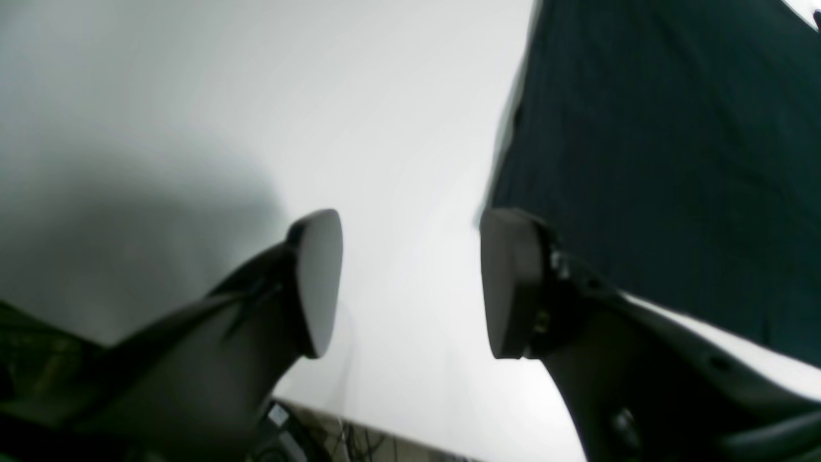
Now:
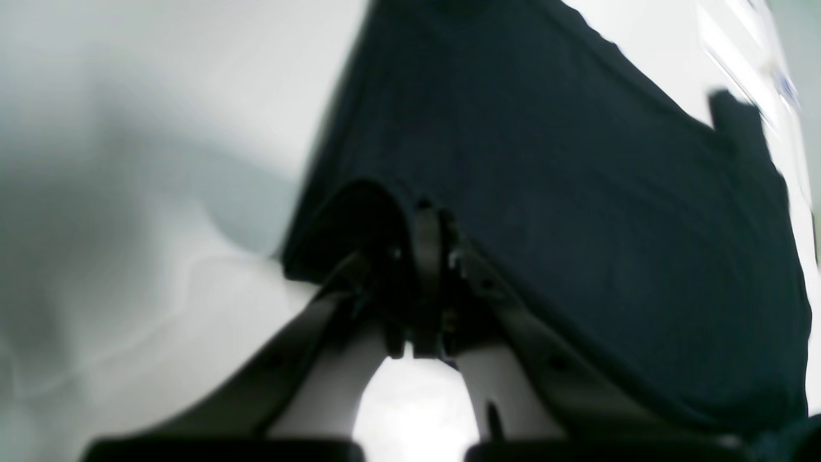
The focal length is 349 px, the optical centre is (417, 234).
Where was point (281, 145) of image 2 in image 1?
[459, 85]
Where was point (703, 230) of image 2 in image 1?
out of view
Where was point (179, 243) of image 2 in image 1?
[406, 153]
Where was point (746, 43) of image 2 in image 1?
out of view
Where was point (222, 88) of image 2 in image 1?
[418, 51]
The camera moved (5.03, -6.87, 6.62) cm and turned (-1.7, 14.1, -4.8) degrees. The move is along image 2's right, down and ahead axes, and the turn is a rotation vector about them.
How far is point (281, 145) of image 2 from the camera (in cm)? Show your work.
In image 1: (459, 85)
Lens distortion: small
With the camera's turn undone = (459, 85) rotated by (1.7, -14.1, 4.8) degrees = (386, 74)
Shift in x = 386 - 281 = 105 px
Pixels from centre = 386 - 417 = -31 px
Depth = (focal length × move right - pixels from centre × move ahead) / shift = (349 × 5.03 - (-31) × 6.62) / 105 = (1755.47 - (-205.22)) / 105 = 1960.69 / 105 = 18.7 cm
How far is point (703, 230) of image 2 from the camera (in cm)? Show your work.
In image 1: out of view, so can't triangulate
Estimated depth ≈ 36.8 cm
